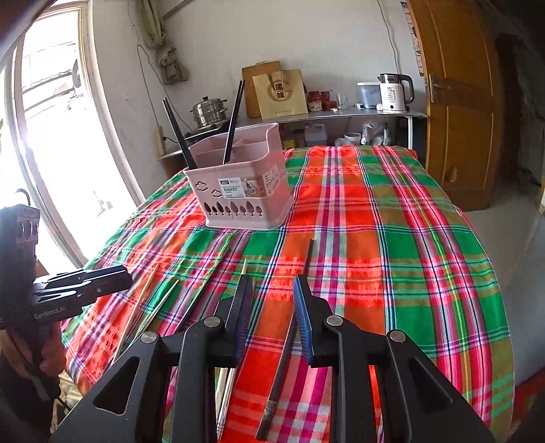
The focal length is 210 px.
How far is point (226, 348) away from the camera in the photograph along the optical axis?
2.63 inches

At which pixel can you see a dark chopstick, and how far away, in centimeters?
(284, 357), 16.1 centimeters

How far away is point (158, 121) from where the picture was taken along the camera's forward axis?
1.316 m

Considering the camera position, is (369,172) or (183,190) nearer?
(369,172)

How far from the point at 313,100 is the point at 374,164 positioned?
3.684 ft

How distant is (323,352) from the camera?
65 millimetres

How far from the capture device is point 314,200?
0.352 metres

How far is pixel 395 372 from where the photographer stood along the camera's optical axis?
47mm

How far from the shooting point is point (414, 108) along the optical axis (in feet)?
3.553

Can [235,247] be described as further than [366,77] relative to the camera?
No

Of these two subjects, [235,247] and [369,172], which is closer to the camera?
[235,247]

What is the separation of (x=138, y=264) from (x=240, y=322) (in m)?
0.326

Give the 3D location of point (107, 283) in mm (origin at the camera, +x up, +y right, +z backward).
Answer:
(-52, -157, -151)

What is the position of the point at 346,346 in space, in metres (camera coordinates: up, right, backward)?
(-0.041, 0.026, -0.061)

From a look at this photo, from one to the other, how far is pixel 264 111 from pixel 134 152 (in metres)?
0.954

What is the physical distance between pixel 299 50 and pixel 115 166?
1560 mm

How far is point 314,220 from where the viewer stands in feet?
0.991

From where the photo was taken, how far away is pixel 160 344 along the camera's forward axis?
2.49 inches
